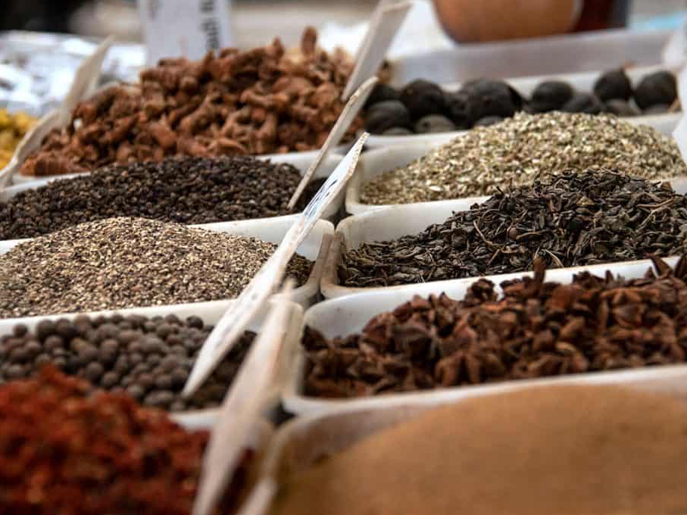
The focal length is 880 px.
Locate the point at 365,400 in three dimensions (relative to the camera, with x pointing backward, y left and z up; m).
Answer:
(-1.08, -0.03, -0.18)

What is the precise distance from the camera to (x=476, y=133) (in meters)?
2.12

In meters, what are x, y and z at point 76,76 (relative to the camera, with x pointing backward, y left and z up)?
(-2.51, 0.77, 0.52)

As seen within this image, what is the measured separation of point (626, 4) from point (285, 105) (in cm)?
239

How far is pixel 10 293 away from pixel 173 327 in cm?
40

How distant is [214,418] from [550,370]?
0.43m

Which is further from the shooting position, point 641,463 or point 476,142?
point 476,142

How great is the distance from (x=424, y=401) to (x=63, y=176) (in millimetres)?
1359

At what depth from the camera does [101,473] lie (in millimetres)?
886

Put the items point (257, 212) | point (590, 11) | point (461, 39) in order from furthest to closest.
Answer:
1. point (590, 11)
2. point (461, 39)
3. point (257, 212)

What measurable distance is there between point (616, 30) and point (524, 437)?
2.76 meters

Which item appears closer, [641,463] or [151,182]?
[641,463]

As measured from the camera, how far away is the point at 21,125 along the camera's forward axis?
2.53m

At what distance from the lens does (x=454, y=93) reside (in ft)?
8.58

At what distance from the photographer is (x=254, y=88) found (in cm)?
240

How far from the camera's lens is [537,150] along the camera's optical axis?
197 cm

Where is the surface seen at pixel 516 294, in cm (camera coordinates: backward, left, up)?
(-131, -26, -5)

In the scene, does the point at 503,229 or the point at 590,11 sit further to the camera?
the point at 590,11

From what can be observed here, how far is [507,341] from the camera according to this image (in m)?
1.20

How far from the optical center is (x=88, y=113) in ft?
7.79

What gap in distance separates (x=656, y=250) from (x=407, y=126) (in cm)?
105

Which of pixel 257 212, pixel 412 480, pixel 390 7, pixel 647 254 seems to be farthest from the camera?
pixel 390 7

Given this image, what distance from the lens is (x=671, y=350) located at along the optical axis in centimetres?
115
